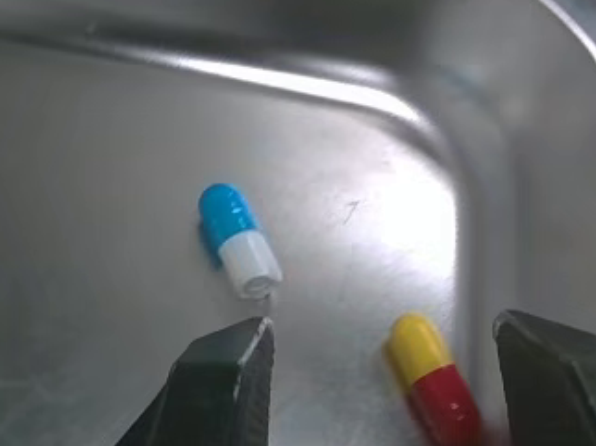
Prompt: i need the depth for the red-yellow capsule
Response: 10.5cm.

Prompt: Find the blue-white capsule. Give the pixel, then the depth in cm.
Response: (x=239, y=237), 11.4cm

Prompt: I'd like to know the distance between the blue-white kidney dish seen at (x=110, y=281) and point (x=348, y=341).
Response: Not in the image.

